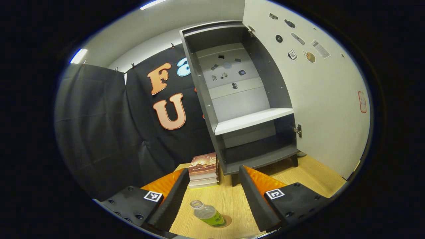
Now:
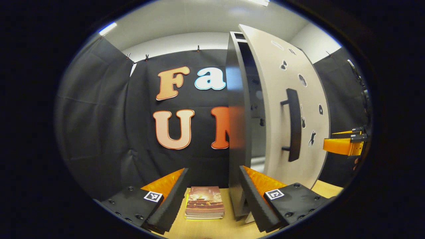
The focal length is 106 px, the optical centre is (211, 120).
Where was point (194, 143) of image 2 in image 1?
[189, 118]
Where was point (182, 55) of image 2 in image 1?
[161, 54]
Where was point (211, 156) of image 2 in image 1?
[203, 126]
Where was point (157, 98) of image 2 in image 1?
[152, 93]
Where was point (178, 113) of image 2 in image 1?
[170, 99]
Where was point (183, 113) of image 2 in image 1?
[174, 97]
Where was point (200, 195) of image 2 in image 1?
[199, 161]
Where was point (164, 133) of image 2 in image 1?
[165, 118]
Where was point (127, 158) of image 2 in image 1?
[141, 148]
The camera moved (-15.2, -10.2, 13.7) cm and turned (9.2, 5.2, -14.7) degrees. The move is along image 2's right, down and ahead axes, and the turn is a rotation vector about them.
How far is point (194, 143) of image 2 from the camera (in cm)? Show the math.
Same point in image 1: (189, 118)
Lens distortion: too large to triangulate
Depth by eye ≈ 69.6 cm
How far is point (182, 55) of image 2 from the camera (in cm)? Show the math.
Same point in image 1: (161, 54)
Lens distortion: too large to triangulate
Depth by eye ≈ 80.3 cm
